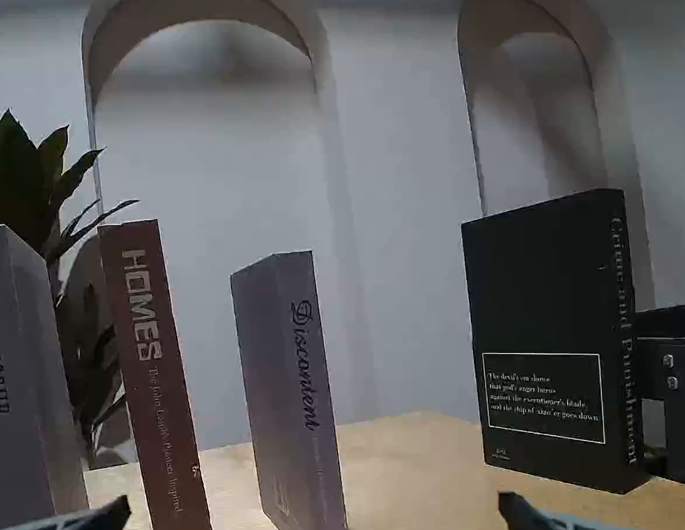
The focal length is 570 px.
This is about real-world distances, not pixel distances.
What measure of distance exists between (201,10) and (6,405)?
201.4cm

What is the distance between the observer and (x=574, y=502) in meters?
0.467

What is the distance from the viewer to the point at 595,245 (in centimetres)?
49.3

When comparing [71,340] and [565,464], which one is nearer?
[565,464]

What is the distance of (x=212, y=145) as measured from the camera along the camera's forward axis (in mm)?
1993

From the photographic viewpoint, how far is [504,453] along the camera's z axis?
59.2 centimetres

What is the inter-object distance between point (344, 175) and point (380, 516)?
5.106 ft

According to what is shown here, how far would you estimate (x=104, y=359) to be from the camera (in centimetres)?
156.8

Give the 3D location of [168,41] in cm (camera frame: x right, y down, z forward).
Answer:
(-59.7, -78.2, 199.1)

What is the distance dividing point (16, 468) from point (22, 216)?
119.8cm

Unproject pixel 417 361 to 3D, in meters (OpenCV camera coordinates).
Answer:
(0.262, 0.320, 1.943)

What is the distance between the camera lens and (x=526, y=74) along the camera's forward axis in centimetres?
246.8

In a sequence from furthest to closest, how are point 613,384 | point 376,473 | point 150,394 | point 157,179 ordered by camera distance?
point 157,179 > point 376,473 > point 613,384 > point 150,394

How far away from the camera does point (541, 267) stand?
0.541m

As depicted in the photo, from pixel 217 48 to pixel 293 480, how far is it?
1907 mm

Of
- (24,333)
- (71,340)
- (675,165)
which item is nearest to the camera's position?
(24,333)

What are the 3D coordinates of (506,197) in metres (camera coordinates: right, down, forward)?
(0.667, -0.287, 2.360)

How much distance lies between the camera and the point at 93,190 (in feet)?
5.435

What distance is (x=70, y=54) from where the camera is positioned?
1.695 metres

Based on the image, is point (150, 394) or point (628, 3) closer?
point (150, 394)

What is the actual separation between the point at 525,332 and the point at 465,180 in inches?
62.23

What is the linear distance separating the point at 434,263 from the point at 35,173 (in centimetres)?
126.4

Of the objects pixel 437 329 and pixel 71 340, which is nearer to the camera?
pixel 71 340
